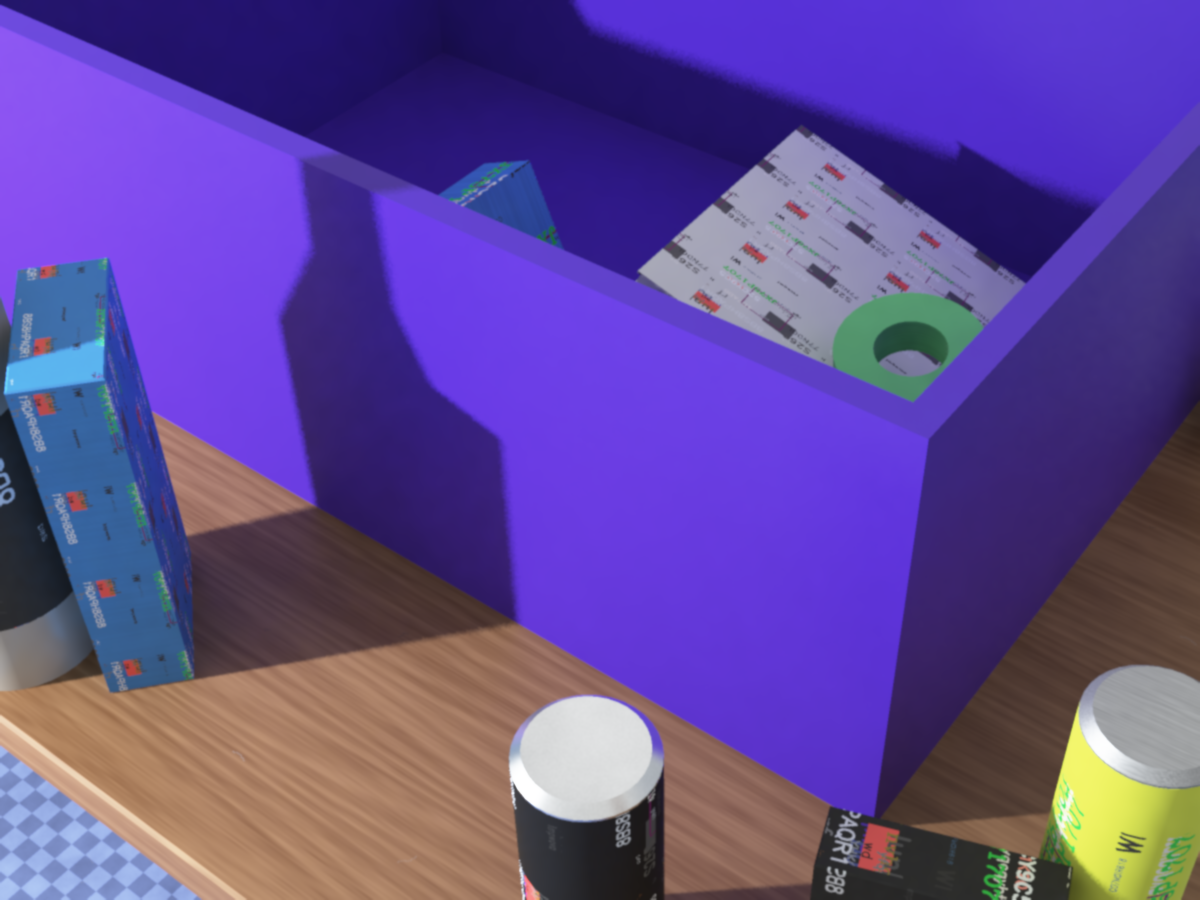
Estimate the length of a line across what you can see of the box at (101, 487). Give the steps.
Physical size ~ 19.7 cm
Edges: (40, 267), (156, 684)
Apparent size = sqrt((156 - 40)**2 + (684 - 267)**2) = 433 px
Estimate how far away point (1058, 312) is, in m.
0.606
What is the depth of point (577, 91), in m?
1.121
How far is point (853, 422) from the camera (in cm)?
56.2
